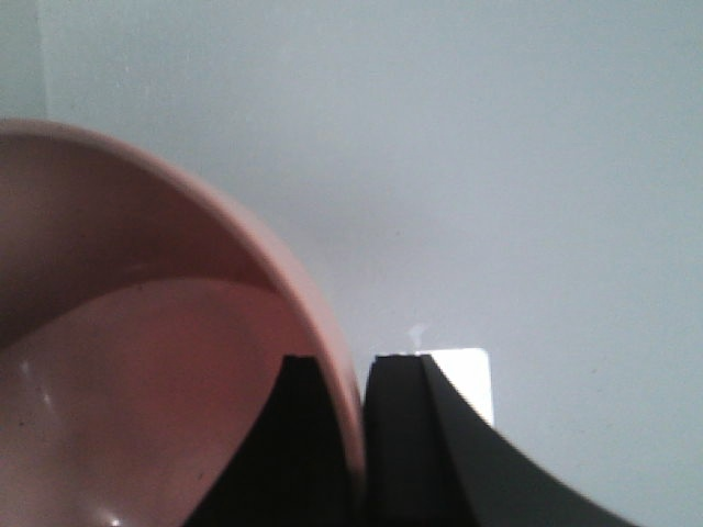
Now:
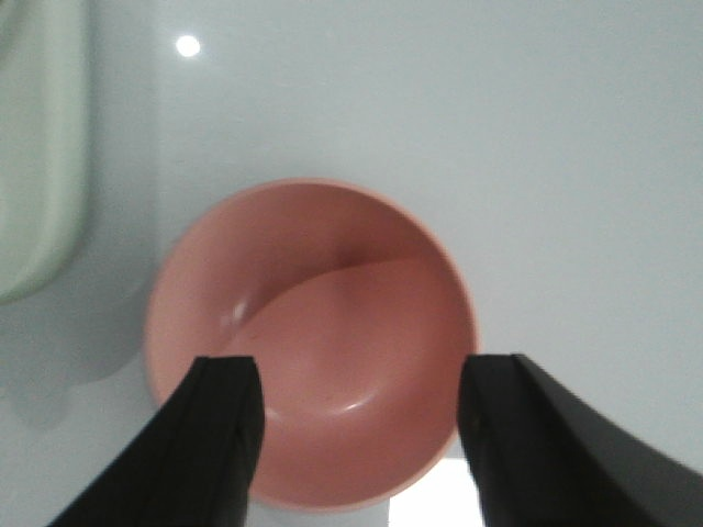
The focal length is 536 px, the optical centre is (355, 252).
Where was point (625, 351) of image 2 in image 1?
[612, 289]
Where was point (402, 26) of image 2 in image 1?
out of view
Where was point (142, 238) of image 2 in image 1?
hidden
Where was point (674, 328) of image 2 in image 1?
[662, 261]
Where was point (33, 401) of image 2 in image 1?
out of view
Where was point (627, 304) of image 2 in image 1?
[614, 238]
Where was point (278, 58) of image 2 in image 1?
out of view
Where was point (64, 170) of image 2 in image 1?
out of view
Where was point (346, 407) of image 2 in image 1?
hidden
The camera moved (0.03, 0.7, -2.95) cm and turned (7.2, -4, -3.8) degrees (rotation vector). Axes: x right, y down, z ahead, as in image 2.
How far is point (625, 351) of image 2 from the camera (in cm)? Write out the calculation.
Match in image 1: (612, 289)
Lens distortion: small
Corrected for the turn = (612, 289) rotated by (-7.2, 4, 3.8) degrees = (660, 380)
Disparity in x = 660 - 625 = 35 px
Pixels from centre = 660 - 355 = 305 px
Depth = (focal length * move right - pixels from centre * move ahead) / disparity = (536 * 0.03 - 305 * (-2.95)) / 35 = (16.08 - (-899.75)) / 35 = 915.83 / 35 = 26.2 cm
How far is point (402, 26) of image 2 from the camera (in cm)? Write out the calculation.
Match in image 1: out of view, so can't triangulate
Depth: about 28.2 cm
